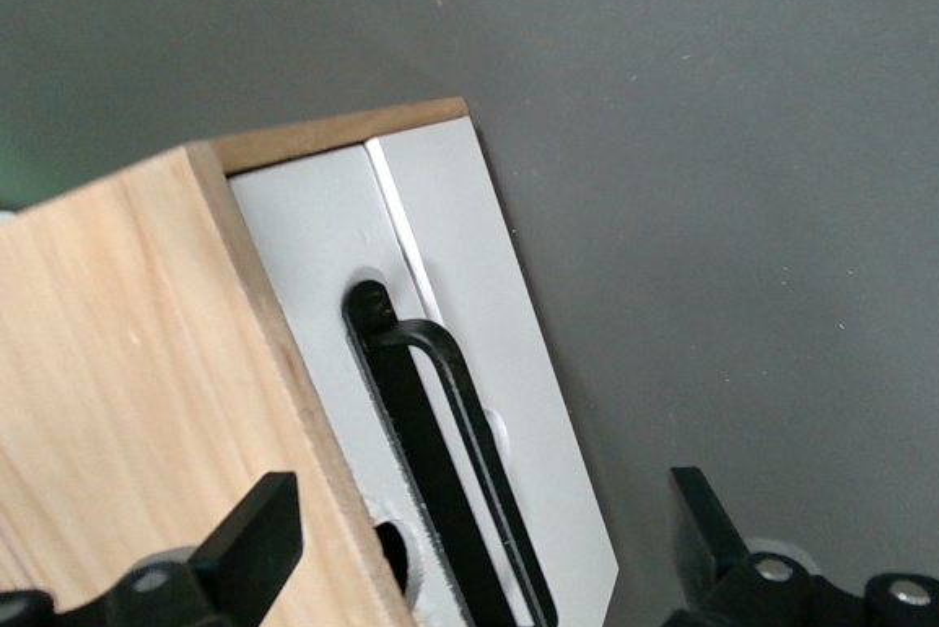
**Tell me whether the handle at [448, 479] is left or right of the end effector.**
left

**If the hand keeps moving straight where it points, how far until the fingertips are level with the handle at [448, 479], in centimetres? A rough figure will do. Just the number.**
11

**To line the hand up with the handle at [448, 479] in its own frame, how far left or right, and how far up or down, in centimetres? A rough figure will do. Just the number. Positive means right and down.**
(-2, 4)

